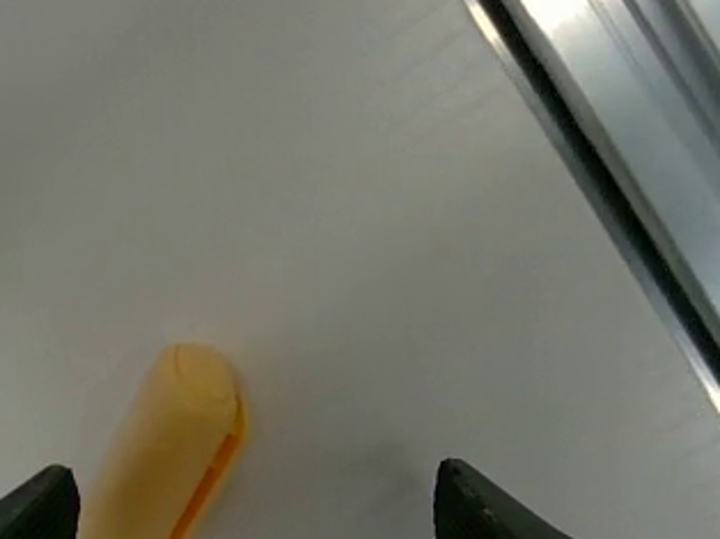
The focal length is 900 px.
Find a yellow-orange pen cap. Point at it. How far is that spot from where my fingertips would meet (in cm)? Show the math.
Where the fingertips would meet: pixel (248, 485), depth ≈ 14.9 cm
Yellow-orange pen cap: pixel (182, 436), depth ≈ 15.7 cm
Ahead = object depth − fingertip depth = 15.7 − 14.9 = 0.8 cm
Right of the fingertips ≈ -1.2 cm
Down from the fingertips ≈ -0.8 cm
Straight-line distance = √(ahead² + right² + down²) = √(0.8² + (-1.2)² + (-0.8)²) = 1.6 cm
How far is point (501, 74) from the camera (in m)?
0.14
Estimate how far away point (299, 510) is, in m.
0.17
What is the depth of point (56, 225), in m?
0.17
